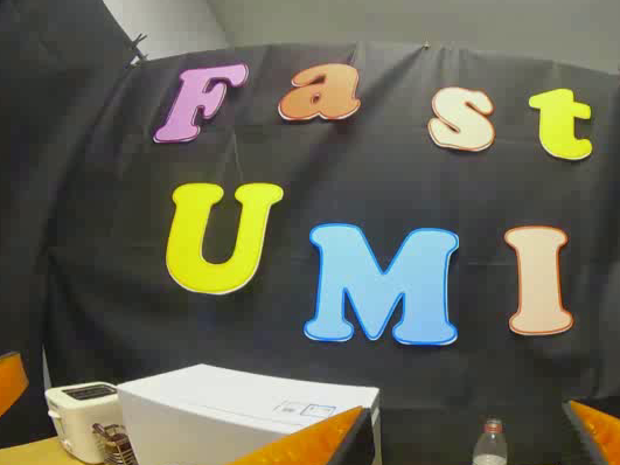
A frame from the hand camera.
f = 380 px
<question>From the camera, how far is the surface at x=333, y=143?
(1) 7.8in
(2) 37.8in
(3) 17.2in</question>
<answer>(2) 37.8in</answer>
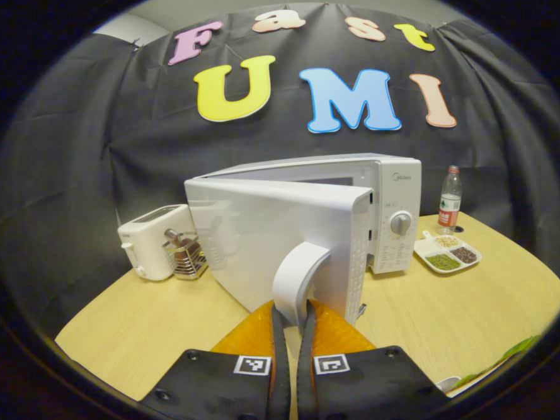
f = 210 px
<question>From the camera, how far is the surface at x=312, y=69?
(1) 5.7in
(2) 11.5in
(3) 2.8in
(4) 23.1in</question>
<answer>(4) 23.1in</answer>
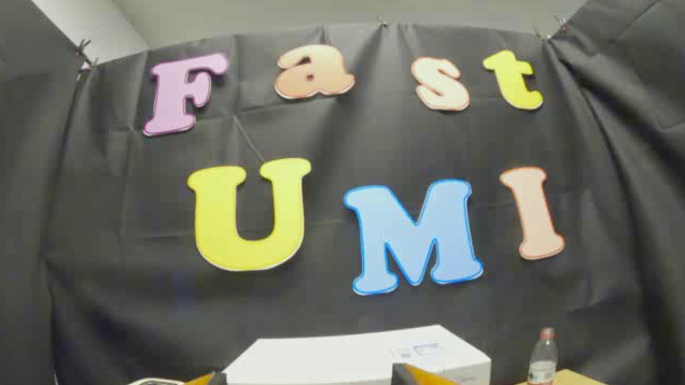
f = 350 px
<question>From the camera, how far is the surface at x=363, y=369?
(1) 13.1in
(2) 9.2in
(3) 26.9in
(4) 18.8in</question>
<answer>(4) 18.8in</answer>
